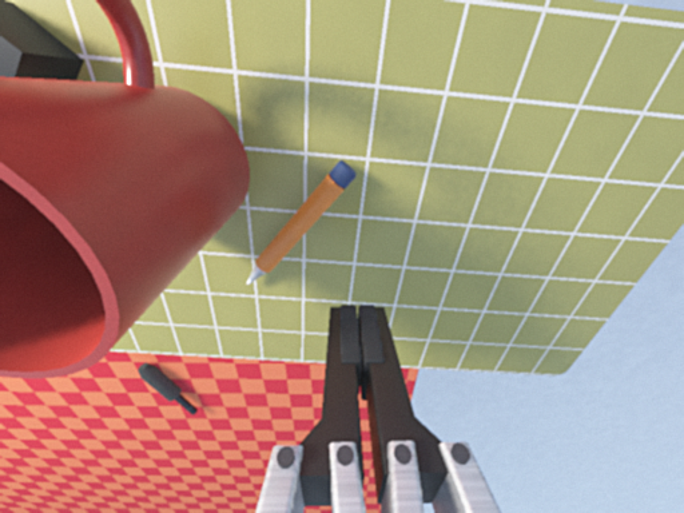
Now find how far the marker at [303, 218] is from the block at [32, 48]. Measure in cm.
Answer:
Approximately 12.5 centimeters
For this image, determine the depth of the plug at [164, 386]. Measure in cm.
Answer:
Approximately 23.4 centimeters
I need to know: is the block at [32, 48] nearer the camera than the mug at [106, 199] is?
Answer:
No
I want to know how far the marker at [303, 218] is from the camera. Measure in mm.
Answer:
Approximately 153 millimeters
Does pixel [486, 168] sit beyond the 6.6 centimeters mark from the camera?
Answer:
Yes
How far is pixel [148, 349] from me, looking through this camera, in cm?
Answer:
Approximately 22.5 centimeters
